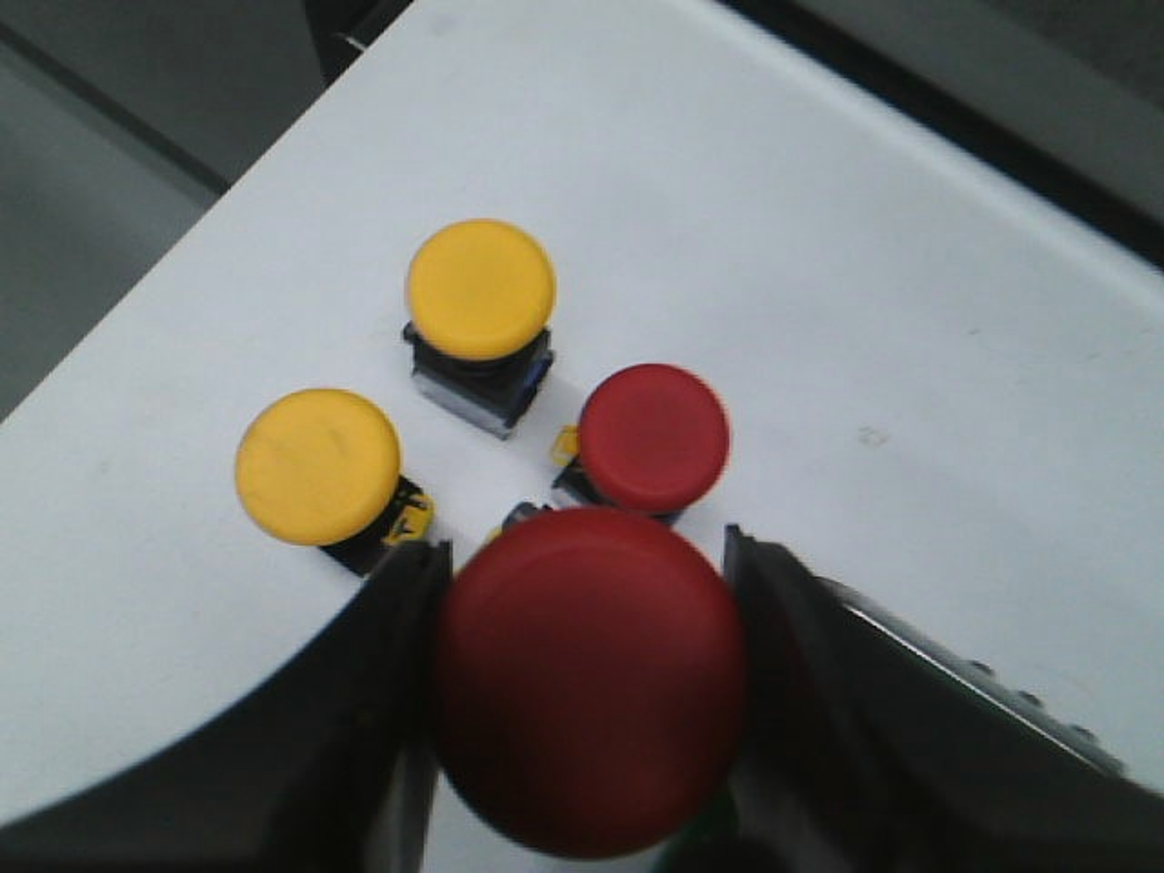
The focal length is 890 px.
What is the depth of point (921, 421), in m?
0.31
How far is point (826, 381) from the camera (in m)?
0.31
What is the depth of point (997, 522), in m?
0.30
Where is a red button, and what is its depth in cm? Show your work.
Pixel: (592, 679)
Edges: (431, 683), (744, 683)
Size in pixels = 744 - 431 = 313 px
True size ~ 3.7 cm
Depth = focal length * true size / size in pixels = 890 * 3.7 / 313 = 10.5 cm
